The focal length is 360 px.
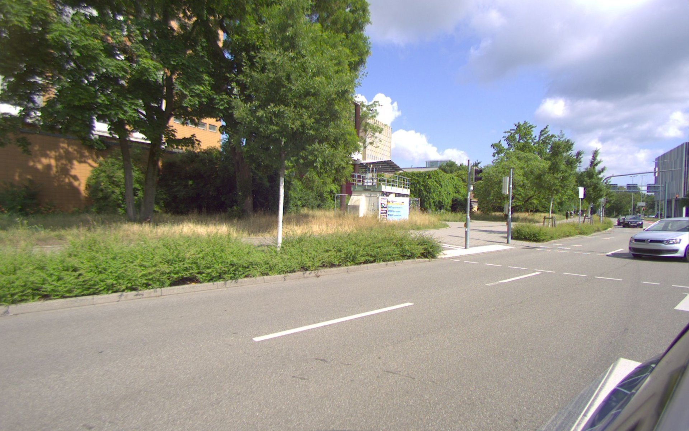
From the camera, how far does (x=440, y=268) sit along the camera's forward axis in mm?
9519

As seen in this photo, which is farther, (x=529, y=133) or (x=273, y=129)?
(x=529, y=133)

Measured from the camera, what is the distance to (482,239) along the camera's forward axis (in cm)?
1810

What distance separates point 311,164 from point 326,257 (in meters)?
2.24

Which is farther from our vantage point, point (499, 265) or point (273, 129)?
point (499, 265)

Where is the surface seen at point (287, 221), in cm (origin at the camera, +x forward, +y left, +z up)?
(2073, 303, -54)

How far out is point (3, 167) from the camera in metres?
18.7

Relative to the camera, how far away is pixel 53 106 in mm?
10671

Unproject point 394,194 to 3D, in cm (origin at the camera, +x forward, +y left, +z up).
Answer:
(2672, -411, 121)

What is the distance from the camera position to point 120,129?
40.3ft

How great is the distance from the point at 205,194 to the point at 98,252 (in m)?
19.1

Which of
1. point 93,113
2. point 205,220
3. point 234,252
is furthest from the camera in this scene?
point 205,220

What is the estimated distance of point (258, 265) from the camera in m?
7.83

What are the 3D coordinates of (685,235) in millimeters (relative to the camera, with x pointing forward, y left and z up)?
(11420, -11098, -726)

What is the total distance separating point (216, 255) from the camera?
289 inches

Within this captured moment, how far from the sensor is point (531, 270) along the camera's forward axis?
9.25m

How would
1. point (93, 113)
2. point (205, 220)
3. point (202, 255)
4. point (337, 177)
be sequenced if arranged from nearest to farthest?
point (202, 255), point (93, 113), point (205, 220), point (337, 177)

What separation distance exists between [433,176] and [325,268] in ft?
129

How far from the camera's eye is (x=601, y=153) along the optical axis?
29.6 metres

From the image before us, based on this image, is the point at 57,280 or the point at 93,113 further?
the point at 93,113

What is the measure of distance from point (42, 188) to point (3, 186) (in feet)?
5.42

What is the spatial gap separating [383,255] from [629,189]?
86093mm

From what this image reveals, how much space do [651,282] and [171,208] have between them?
25.2 metres
